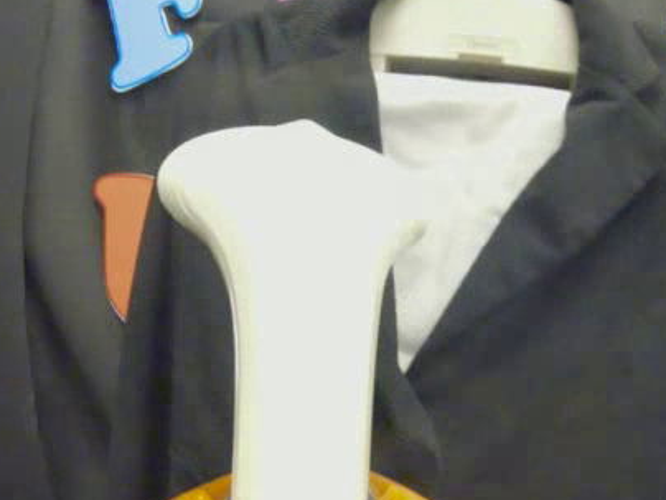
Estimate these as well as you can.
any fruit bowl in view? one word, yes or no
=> No
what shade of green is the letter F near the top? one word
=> Blue
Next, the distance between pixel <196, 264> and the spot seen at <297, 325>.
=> ~21.4 centimetres
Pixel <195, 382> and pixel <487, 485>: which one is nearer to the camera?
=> Pixel <487, 485>
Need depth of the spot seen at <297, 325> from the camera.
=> ~12.5 centimetres
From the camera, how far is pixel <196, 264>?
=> ~32.5 centimetres
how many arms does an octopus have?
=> An octopus has eight arms.
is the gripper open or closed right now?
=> The gripper's fingers aren't visible clearly enough to tell.
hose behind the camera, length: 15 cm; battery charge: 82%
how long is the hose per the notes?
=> The hose is 15 cm long.
